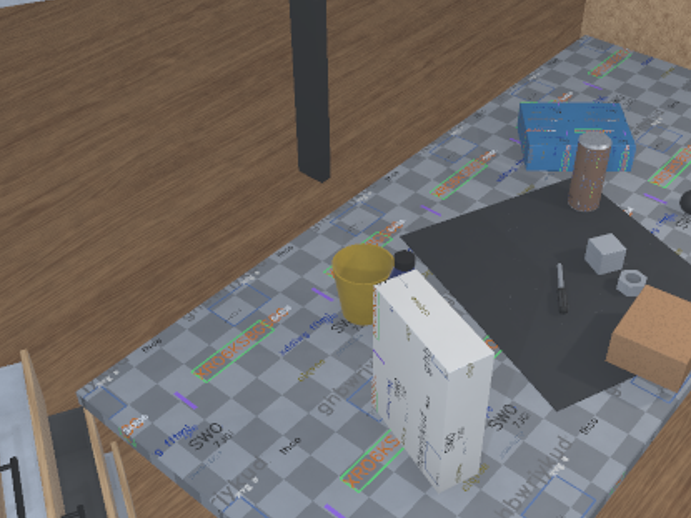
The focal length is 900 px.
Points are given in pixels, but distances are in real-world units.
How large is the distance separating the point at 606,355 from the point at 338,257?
0.41 metres

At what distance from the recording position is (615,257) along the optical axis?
4.601ft

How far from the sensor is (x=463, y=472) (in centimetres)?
111.5

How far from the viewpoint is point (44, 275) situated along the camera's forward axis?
2606mm

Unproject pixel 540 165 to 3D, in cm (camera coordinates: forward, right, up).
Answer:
(162.9, 35.2, 16.8)

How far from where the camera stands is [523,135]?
1.67 meters

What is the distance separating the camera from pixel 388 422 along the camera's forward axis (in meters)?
1.19

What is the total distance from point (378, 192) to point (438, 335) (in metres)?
0.61

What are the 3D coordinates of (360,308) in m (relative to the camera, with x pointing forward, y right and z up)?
(1.311, 0.022, -0.072)

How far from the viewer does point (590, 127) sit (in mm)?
1644

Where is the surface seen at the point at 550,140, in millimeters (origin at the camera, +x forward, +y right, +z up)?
(1612, 366, 211)

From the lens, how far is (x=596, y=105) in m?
1.70

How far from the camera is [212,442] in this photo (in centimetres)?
118.0

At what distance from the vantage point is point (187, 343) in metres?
1.32
